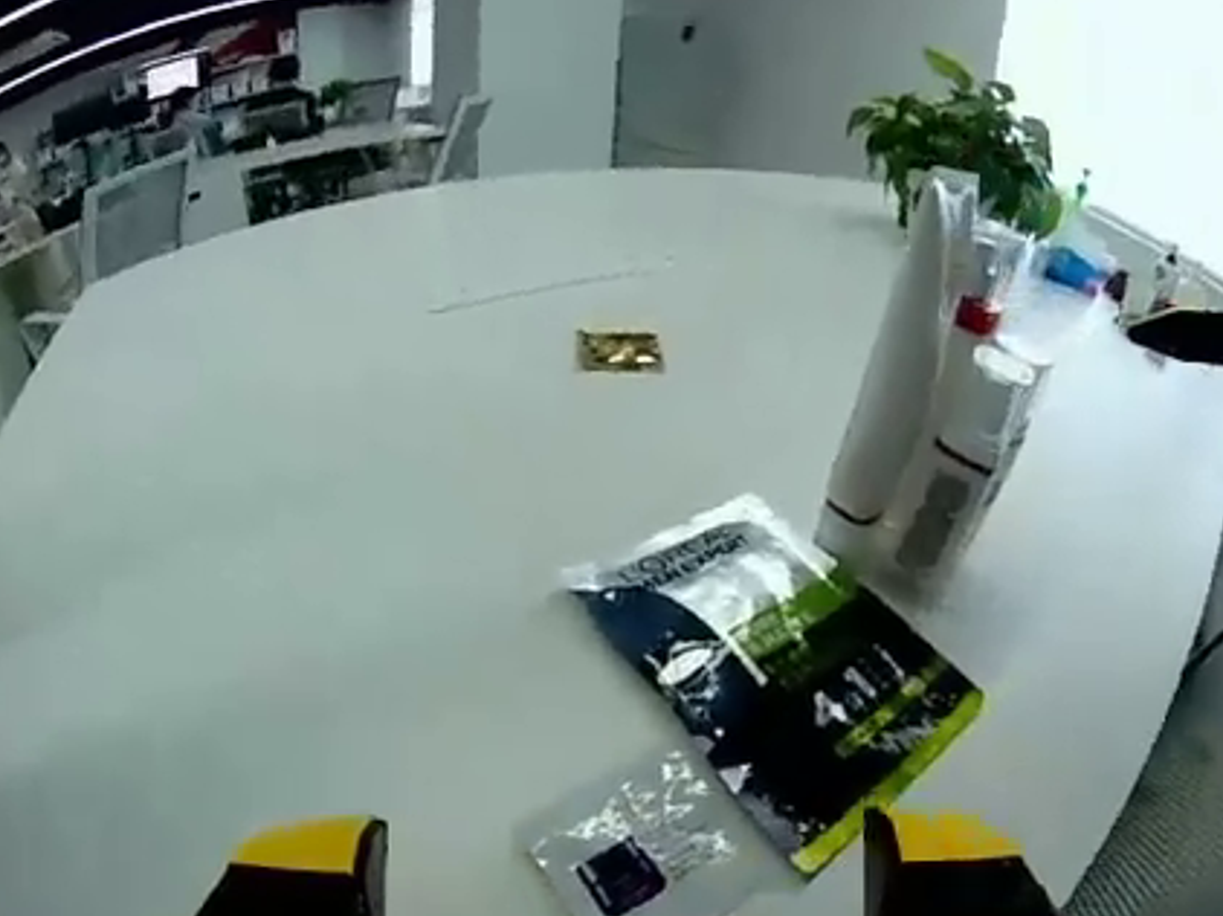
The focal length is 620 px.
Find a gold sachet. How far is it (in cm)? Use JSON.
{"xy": [612, 352], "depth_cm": 43.6}
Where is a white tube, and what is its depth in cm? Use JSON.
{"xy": [882, 407], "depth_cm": 22.8}
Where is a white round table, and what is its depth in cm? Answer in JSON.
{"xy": [265, 566], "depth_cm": 26.4}
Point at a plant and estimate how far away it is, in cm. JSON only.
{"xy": [957, 134], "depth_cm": 70.6}
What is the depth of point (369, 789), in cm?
19.2
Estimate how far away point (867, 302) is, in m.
0.579
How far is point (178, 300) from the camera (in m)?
0.546
